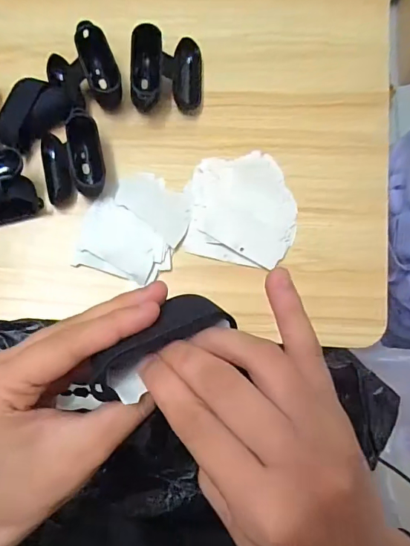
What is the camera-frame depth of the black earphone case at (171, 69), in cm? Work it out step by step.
Opposite edges: (145, 22), (146, 113)
True size across the line of sight ≈ 8.1 cm
Apparent size = √((146 − 145)² + (113 − 22)²) = 91 px
Focal length ≈ 420 px
Distance from the camera = focal length × true size / apparent size = 420 × 8.1 / 91 = 37.4 cm
